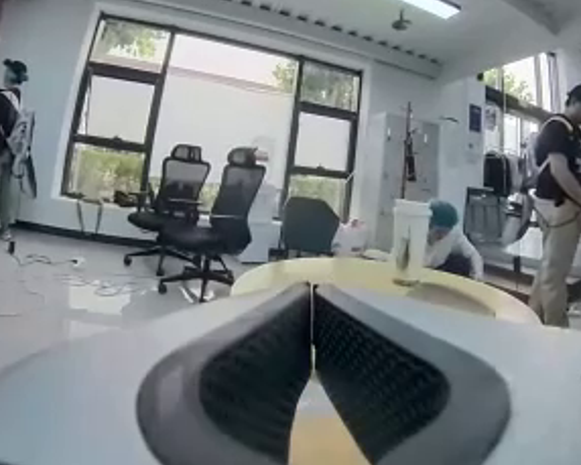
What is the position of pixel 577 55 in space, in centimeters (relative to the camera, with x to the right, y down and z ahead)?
(623.8, -328.8, 425.1)

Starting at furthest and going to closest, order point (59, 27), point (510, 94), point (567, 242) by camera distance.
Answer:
point (510, 94) → point (59, 27) → point (567, 242)

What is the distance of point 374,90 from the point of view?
3633mm

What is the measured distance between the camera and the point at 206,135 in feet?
11.05

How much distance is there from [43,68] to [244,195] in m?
2.66

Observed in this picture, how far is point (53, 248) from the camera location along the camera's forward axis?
8.198 ft

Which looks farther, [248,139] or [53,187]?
[248,139]

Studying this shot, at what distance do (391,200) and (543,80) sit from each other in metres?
4.86

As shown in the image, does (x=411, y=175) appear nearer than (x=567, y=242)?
No

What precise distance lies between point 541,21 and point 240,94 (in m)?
3.48

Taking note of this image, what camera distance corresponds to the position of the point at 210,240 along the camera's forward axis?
2.11 metres

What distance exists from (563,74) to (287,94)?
6007 millimetres

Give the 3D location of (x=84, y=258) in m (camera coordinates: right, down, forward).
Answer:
(-1.780, 0.316, 2.498)

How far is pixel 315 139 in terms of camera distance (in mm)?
3807

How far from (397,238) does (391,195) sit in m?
2.90

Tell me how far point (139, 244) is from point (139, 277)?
0.83 m

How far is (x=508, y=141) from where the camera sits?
4.50 metres

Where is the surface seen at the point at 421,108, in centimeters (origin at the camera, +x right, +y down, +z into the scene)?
(188.0, -168.2, 386.4)

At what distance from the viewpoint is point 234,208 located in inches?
93.41

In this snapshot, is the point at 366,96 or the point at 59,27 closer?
the point at 59,27

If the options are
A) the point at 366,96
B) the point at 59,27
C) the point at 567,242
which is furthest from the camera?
the point at 366,96

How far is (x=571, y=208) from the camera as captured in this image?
1.56 m

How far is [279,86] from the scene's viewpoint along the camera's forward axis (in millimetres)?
3521
